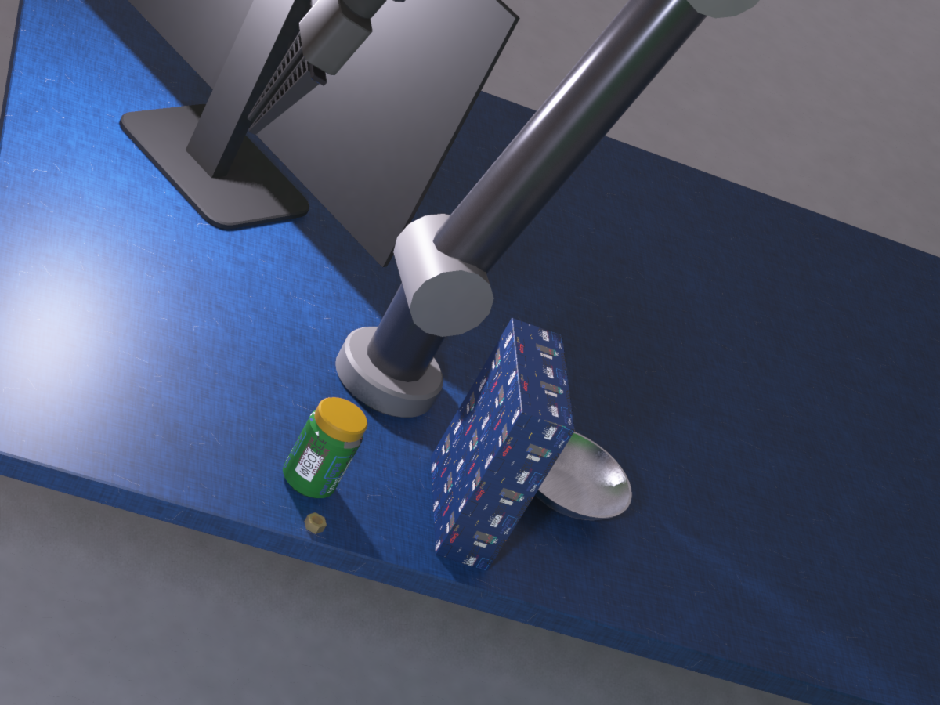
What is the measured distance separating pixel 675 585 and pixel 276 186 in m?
0.717

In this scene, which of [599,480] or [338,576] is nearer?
[599,480]

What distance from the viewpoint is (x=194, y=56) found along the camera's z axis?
280.4cm

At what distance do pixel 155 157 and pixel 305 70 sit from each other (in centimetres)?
52.2

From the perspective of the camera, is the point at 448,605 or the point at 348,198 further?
the point at 448,605

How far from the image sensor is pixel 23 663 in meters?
2.909

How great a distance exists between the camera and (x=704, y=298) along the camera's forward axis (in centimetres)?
311.4

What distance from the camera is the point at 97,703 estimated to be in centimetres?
291.1

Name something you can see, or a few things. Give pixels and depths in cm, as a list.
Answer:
- jar (325, 448): 236.4 cm
- nut (315, 522): 238.1 cm

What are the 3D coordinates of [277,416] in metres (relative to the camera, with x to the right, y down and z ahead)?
(-0.211, 0.070, 2.493)

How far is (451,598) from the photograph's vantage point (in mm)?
2422

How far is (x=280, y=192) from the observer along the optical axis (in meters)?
2.825

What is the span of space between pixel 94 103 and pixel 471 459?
745mm

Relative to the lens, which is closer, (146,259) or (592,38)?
(146,259)

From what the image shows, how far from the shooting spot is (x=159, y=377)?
2453 millimetres

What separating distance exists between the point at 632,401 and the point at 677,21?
0.640 meters

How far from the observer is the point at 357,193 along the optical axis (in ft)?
8.728

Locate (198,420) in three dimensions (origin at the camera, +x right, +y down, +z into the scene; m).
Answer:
(-0.290, 0.072, 2.427)
